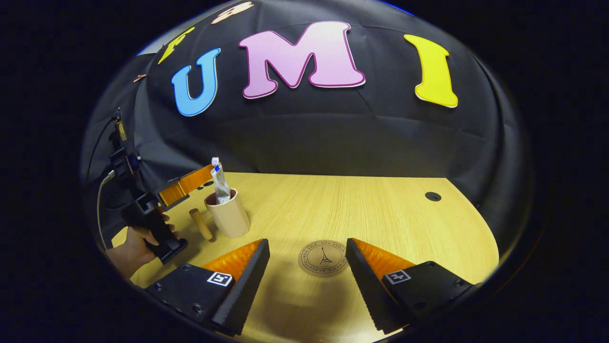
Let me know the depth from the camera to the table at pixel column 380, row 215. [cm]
Approximately 31.7 cm.
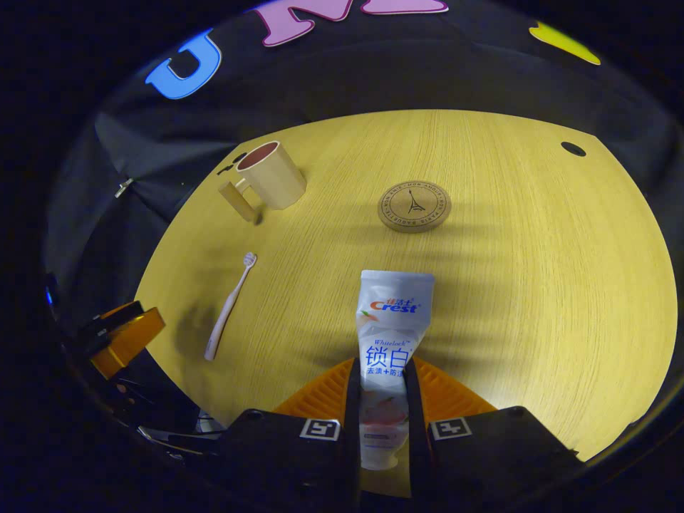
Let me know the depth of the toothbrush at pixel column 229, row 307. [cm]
Approximately 29.0 cm.
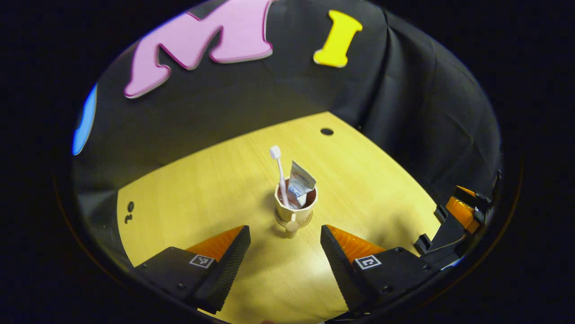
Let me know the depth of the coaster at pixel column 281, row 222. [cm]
Approximately 29.7 cm.
